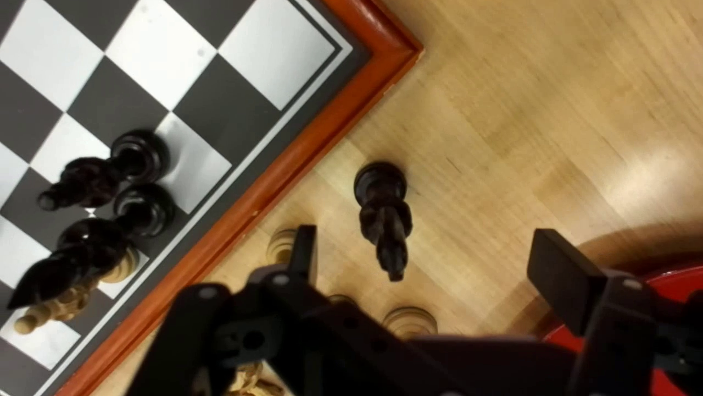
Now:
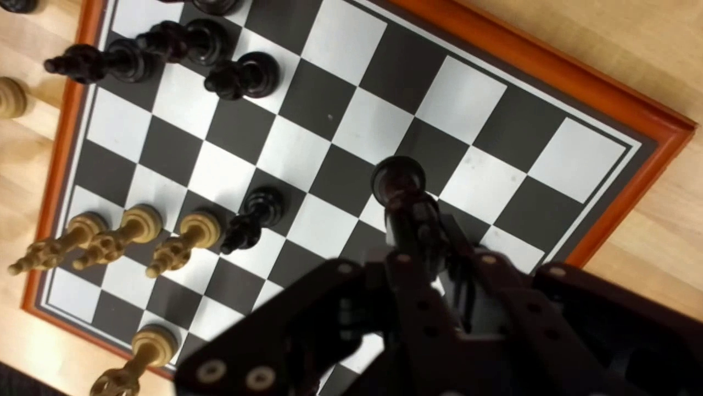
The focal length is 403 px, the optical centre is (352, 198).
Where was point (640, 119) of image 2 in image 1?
[357, 15]
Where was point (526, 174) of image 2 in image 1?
[216, 50]
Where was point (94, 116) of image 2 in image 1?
out of view
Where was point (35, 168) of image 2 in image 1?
out of view
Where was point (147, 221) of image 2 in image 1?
out of view
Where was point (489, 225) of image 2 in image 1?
[167, 111]
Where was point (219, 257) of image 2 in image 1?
out of view
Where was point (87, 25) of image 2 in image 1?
out of view
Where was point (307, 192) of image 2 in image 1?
out of view
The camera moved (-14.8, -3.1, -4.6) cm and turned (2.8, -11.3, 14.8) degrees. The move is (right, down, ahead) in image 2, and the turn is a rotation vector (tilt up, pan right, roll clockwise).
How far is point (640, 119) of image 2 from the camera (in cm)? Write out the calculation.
In image 1: (357, 15)
Lens distortion: small
With the camera's turn undone = (357, 15) rotated by (-2.8, 11.3, -14.8) degrees = (391, 31)
Disparity in x = 391 - 640 = -249 px
Pixels from centre = 391 - 352 = 39 px
Depth = (focal length * move right - pixels from centre * move ahead) / disparity = (403 * (-14.8) - 39 * (-4.6)) / (-249) = (-5964.4 - (-179.4)) / (-249) = -5785 / (-249) = 23.2 cm
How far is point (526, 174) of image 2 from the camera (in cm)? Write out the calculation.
In image 1: (216, 50)
Lens distortion: small
With the camera's turn undone = (216, 50) rotated by (-2.8, 11.3, -14.8) degrees = (272, 106)
Disparity in x = 272 - 526 = -254 px
Pixels from centre = 272 - 352 = -80 px
Depth = (focal length * move right - pixels from centre * move ahead) / disparity = (403 * (-14.8) - (-80) * (-4.6)) / (-254) = (-5964.4 - 368) / (-254) = -6332.4 / (-254) = 24.9 cm
